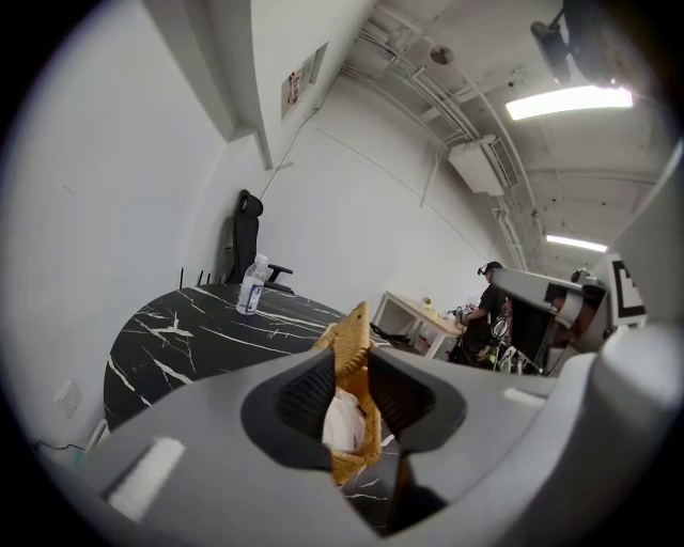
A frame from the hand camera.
**Question:** What is the depth value of the point at (327, 319) in feet? No need to be exact.
**Answer:** Around 2ft.

**Question:** Estimate the camera's range to the point at (423, 229). [feet] No need to be exact.
**Answer:** Around 7ft.

**Question:** Compute the depth of the point at (410, 272) in camera coordinates. [feet] No need to be exact.
**Answer:** Around 7ft.

**Question:** So how far away from us is the point at (436, 338) in this picture in feet? No need to be exact.
**Answer:** Around 4ft.

